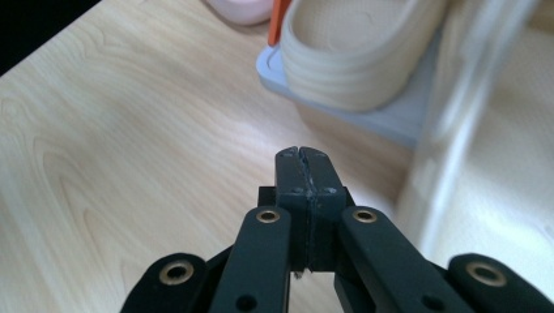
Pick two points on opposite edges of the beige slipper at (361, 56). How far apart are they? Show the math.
Physical size ≈ 8.4 cm
Edges: (281, 56), (421, 56)
Size in pixels = 421 - 281 = 140 px
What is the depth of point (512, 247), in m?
0.14
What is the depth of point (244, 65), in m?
0.25
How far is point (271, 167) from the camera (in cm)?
19.9
